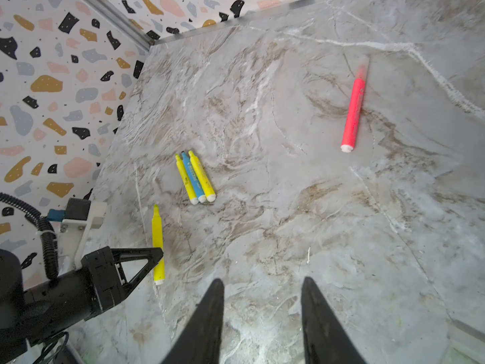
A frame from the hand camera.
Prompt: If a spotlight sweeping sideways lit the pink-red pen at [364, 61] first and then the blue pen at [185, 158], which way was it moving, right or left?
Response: left

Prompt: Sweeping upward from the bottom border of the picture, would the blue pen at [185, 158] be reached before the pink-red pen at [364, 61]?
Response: yes

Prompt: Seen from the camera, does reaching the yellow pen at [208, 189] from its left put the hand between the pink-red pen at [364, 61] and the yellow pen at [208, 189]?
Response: no

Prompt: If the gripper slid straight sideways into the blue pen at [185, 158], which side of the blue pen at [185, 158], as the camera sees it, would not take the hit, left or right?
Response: left

